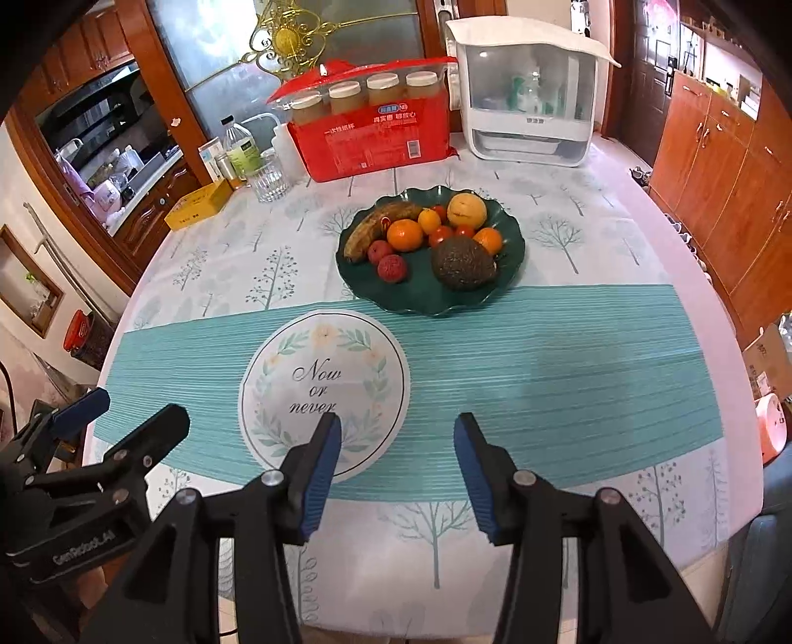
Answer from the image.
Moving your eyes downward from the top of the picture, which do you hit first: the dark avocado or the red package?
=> the red package
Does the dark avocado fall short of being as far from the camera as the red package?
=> yes
